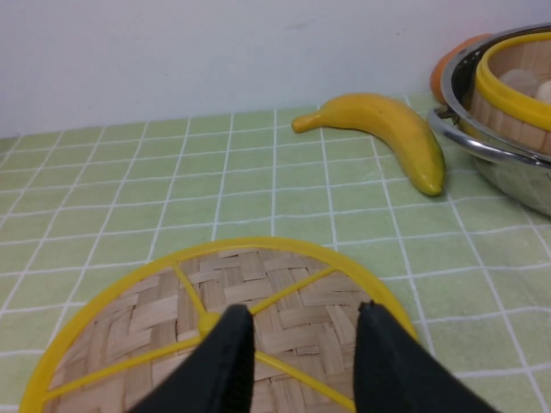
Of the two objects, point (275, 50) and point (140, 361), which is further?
point (275, 50)

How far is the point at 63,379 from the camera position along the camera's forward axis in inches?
11.30

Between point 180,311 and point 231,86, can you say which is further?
point 231,86

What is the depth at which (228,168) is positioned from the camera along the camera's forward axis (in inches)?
18.49

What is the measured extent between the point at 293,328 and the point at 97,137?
14.05 inches

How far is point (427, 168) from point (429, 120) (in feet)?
0.120

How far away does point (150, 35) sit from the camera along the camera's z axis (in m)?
0.506

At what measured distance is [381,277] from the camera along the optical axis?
33.4 cm

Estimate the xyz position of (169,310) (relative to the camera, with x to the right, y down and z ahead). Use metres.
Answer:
(-0.064, 0.063, 0.316)

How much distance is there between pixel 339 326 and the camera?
28.2 cm

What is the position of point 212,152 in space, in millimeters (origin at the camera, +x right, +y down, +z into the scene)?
(-60, -51, 496)

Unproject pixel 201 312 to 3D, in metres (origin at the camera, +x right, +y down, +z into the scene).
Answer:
(-0.044, 0.062, 0.306)

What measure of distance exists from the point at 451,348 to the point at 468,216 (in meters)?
0.123

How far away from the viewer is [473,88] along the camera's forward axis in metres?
0.427

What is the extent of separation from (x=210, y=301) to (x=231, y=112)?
0.295 m

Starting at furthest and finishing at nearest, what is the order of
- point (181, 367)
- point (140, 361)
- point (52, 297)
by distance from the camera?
point (52, 297) > point (140, 361) > point (181, 367)

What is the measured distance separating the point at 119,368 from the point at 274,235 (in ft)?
0.480

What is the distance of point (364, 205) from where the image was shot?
0.401 meters

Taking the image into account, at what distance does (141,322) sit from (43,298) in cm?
9.4

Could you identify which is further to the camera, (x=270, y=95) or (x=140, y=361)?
(x=270, y=95)

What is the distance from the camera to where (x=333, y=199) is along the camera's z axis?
16.16 inches

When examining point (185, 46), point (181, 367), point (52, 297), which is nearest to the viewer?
point (181, 367)

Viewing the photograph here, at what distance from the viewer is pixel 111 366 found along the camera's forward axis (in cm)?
28.5
